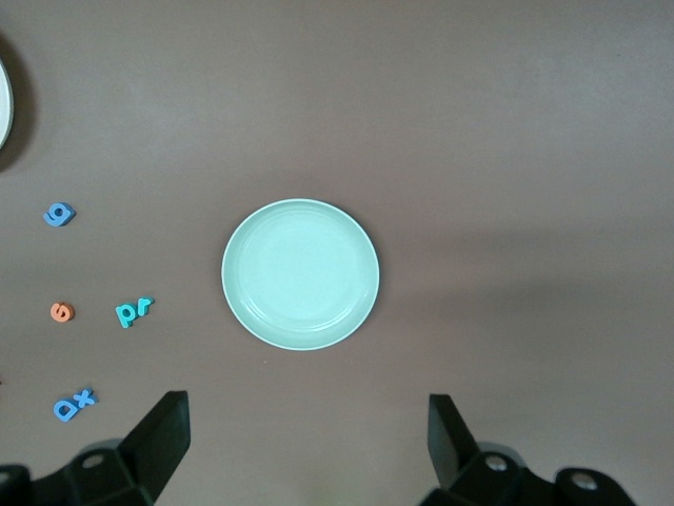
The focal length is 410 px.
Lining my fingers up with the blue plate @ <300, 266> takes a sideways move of 3.6 centimetres left.
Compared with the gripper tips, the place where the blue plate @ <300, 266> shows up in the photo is higher.
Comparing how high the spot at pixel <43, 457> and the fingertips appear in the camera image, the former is lower.
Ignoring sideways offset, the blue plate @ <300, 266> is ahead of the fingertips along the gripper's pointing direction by 37.1 centimetres.
